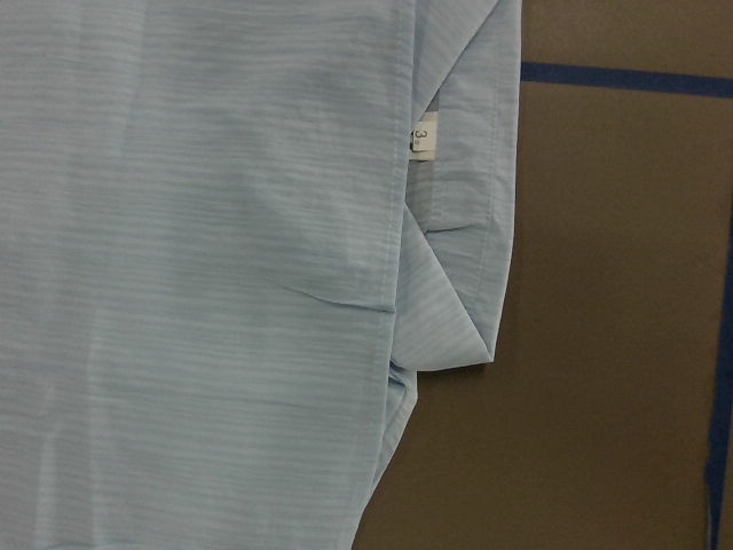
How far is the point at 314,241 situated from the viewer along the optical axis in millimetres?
273

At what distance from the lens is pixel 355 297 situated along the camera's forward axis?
27.1cm

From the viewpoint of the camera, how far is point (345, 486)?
0.27 meters

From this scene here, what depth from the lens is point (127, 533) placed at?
0.27 m

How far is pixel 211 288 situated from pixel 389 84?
5.54 inches

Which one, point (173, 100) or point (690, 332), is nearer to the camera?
point (690, 332)

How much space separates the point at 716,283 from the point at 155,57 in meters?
0.31

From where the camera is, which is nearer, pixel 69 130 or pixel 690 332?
pixel 690 332

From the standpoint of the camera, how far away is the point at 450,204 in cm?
26.9

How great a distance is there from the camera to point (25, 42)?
0.955ft

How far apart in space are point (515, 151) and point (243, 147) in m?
0.14

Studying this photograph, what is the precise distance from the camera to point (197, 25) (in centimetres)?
28.3

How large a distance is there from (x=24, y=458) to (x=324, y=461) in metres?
0.16

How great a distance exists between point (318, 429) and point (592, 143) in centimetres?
19.9

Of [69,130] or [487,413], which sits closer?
[487,413]

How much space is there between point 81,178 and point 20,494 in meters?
0.17

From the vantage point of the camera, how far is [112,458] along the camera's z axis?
0.28 meters

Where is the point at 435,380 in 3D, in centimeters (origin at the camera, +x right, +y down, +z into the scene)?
(3.4, 5.4, 26.6)

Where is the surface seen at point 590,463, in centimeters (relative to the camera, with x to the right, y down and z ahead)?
(10.9, 9.3, 25.8)

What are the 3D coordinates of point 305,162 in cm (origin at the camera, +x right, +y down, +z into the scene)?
(-3.3, -5.8, 27.5)

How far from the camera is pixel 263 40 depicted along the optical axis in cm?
28.1
